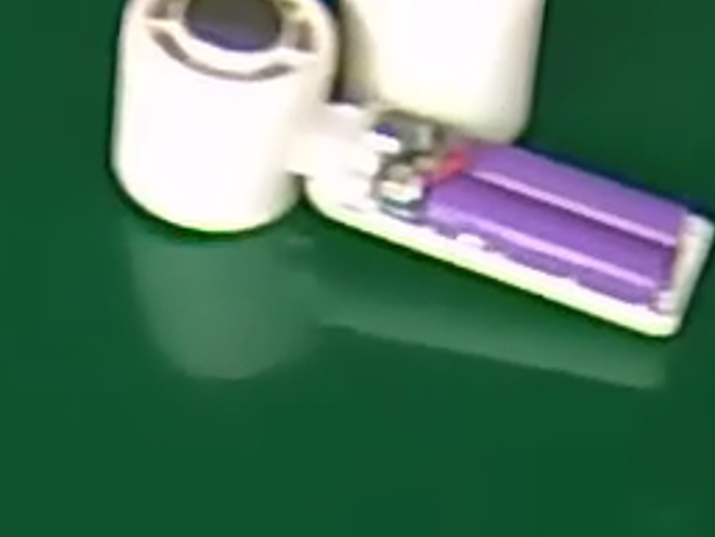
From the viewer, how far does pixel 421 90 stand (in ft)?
1.719

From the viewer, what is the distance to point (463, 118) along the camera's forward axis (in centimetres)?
52.4

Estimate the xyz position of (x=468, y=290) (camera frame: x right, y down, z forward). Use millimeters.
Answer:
(31, 6, 516)

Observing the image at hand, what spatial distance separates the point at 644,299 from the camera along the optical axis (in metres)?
0.491

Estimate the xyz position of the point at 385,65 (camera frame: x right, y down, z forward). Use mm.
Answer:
(8, -57, 524)

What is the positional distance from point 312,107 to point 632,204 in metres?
0.091

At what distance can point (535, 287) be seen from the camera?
49.6 cm

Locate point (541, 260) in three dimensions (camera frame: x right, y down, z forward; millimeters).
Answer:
(49, -2, 496)

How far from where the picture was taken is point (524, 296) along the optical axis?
1.655 feet

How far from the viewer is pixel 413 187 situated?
50.1cm

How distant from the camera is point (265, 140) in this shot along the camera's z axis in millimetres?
503

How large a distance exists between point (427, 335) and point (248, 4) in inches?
4.13

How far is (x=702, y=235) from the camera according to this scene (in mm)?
510

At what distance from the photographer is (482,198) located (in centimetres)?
50.2
